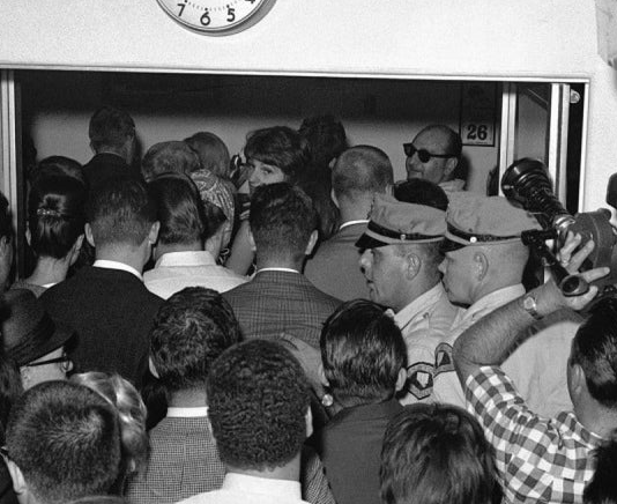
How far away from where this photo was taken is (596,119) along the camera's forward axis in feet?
13.9

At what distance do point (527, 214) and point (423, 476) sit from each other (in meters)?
1.74

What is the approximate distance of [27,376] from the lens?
12.0 feet

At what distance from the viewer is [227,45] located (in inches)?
168

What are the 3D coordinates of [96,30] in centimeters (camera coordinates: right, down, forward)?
(-69, -72, 430)

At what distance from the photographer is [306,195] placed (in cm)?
456

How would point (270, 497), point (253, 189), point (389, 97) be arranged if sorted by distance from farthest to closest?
1. point (389, 97)
2. point (253, 189)
3. point (270, 497)

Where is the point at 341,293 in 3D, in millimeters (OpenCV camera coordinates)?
(130, 162, 5151)

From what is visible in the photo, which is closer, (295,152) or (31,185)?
(31,185)

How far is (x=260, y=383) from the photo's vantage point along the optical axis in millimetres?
2682

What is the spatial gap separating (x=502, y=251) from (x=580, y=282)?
2.71ft

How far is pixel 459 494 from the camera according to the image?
2.51 m

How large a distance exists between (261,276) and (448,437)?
186 cm

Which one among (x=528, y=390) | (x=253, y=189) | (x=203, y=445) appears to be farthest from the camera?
(x=253, y=189)

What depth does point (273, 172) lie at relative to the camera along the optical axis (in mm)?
5931

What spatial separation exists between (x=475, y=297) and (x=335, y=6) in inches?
40.7

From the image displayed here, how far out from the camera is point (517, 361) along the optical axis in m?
3.84

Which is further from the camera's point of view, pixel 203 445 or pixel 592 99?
pixel 592 99

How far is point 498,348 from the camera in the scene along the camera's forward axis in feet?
10.7

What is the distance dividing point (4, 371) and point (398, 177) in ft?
18.4

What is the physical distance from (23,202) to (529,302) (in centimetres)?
383

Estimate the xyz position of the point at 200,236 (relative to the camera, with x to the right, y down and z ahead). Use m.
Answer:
(-0.40, -0.06, 4.80)

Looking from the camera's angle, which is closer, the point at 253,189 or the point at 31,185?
the point at 31,185
